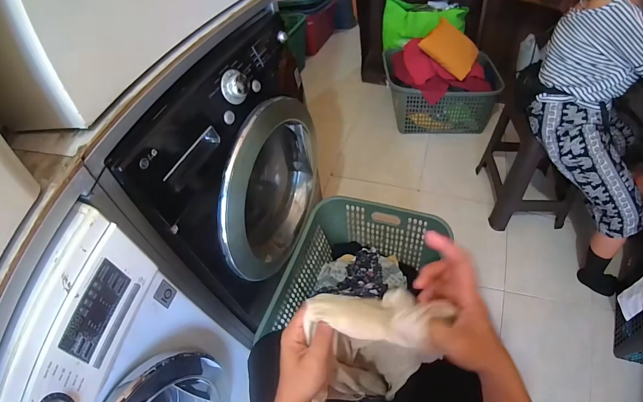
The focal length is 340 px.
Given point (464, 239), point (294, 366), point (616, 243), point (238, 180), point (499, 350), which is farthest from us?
point (464, 239)

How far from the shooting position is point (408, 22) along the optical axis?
5.277 feet

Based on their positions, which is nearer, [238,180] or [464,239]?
[238,180]

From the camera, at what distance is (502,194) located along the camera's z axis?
119.8cm

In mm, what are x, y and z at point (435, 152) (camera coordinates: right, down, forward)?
(548, -244, 1593)

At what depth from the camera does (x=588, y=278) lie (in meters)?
0.953

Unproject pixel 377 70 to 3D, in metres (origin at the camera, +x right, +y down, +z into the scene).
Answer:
(0.331, -0.807, 1.976)

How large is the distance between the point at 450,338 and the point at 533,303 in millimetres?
1035

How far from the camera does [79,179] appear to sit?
412 millimetres

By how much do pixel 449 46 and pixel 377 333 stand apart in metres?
1.427

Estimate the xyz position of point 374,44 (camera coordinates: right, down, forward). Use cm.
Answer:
(32.5, -102.1, 204.0)

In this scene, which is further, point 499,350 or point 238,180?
point 238,180

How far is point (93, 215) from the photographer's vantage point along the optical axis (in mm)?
403

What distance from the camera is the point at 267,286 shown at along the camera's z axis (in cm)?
97.8

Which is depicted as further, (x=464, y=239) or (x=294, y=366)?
(x=464, y=239)

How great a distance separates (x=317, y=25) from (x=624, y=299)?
2.422 metres

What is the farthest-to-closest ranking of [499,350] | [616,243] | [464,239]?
1. [464,239]
2. [616,243]
3. [499,350]

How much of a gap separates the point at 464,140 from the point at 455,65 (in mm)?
407

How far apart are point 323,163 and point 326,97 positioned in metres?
0.553

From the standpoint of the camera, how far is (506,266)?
1145mm

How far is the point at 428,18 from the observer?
1567mm

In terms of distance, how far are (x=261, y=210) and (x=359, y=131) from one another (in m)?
0.918

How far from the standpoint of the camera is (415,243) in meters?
1.062
